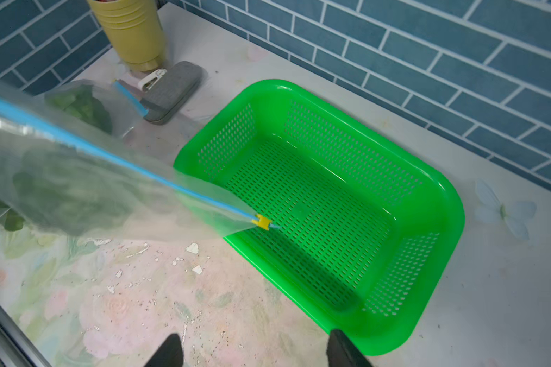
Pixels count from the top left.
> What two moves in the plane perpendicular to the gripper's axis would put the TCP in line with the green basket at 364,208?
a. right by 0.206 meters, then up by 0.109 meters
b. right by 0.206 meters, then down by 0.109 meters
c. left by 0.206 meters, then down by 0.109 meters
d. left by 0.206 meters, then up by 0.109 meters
b.
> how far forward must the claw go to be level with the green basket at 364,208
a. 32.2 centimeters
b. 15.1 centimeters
a.
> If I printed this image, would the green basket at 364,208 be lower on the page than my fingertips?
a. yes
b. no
b.
